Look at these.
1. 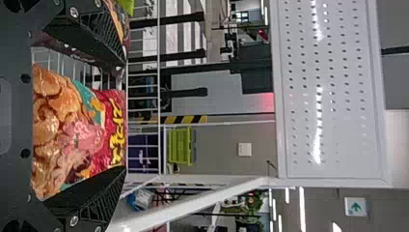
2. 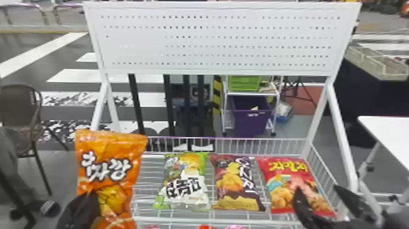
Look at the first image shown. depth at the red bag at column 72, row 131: 11 in
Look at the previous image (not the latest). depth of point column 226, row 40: 364 in
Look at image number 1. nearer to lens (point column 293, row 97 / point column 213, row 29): point column 293, row 97
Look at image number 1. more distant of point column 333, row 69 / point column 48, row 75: point column 333, row 69
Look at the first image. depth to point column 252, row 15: 351 in
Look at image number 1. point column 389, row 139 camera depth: 72 in
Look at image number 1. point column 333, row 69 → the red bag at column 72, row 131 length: 18 in
